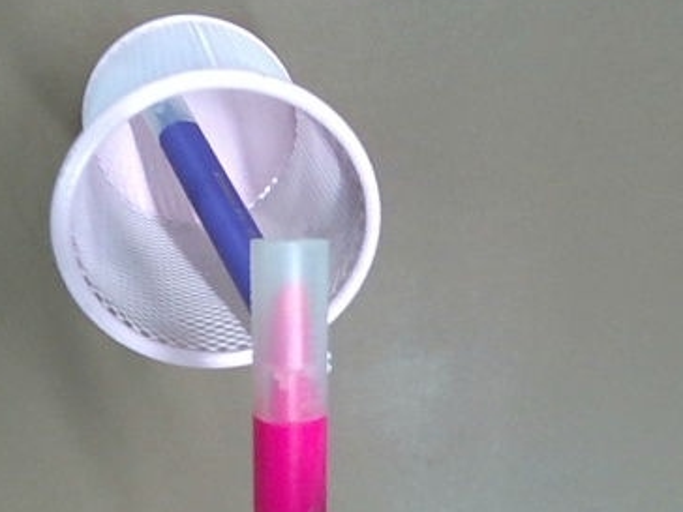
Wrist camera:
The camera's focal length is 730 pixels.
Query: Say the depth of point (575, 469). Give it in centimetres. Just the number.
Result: 44.1
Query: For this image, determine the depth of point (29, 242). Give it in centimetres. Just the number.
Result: 28.7
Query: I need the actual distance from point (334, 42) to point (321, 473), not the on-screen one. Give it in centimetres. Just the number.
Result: 18.7
